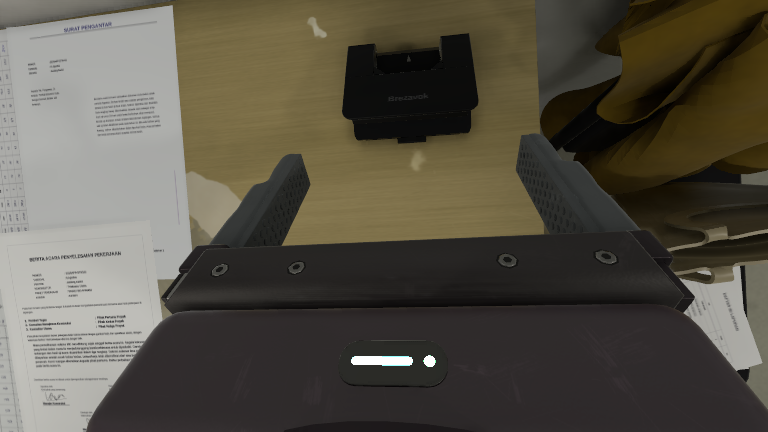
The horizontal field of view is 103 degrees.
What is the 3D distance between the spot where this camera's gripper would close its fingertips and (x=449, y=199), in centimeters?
15.2

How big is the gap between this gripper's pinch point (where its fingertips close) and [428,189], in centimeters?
14.8

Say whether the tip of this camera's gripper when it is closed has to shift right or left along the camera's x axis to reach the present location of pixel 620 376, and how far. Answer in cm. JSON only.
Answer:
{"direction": "right", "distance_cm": 2.4}

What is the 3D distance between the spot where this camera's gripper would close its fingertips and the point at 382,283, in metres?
0.103

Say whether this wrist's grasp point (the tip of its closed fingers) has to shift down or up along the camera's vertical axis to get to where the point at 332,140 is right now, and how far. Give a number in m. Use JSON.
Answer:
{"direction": "up", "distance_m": 0.049}

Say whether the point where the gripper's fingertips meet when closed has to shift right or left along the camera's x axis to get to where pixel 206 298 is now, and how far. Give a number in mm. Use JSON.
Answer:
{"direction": "left", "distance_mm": 54}

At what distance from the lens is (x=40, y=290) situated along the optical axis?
367 mm

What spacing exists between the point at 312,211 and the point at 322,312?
26.5 centimetres

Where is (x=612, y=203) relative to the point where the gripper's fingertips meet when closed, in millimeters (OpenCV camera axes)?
(62, 25, -61)

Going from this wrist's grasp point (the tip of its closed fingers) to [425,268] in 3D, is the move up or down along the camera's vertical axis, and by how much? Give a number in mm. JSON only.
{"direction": "down", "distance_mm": 41}

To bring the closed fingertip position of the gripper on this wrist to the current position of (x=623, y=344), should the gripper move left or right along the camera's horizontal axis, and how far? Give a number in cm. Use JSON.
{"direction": "right", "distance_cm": 2.8}

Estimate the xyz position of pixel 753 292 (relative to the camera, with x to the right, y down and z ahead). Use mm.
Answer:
(1141, 236, 941)

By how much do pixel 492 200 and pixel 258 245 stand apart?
24.0cm

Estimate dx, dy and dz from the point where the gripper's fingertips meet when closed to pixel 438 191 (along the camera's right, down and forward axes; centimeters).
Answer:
(4.2, 0.4, 14.3)

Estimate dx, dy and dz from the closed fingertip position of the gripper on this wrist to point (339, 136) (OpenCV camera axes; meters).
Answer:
(-0.058, -0.053, 0.152)

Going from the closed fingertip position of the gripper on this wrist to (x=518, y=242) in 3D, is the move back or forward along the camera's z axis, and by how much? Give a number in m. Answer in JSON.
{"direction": "back", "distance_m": 0.087}

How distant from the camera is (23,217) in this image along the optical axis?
364mm

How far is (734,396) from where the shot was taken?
1.72 inches

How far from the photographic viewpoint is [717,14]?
0.191m

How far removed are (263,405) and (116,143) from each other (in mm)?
422
